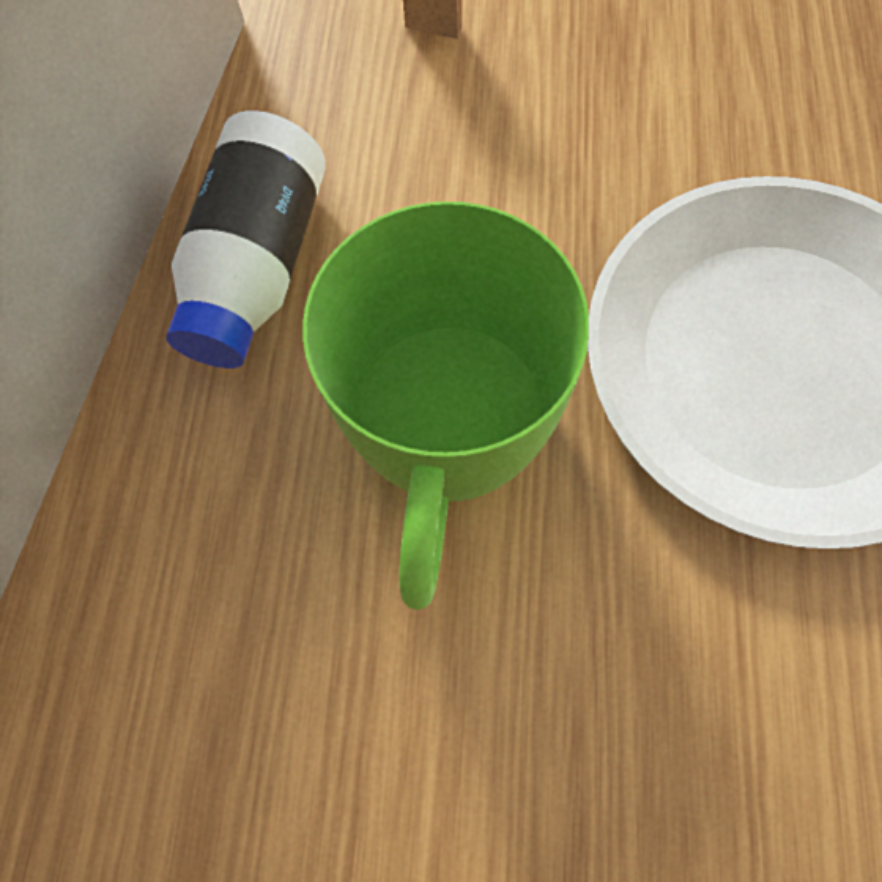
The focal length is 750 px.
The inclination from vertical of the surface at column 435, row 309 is 9 deg.
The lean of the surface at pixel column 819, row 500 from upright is 60 deg.
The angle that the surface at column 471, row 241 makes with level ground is 88 deg.
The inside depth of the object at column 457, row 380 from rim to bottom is 7 centimeters.
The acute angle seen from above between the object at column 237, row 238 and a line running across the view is 78 deg.
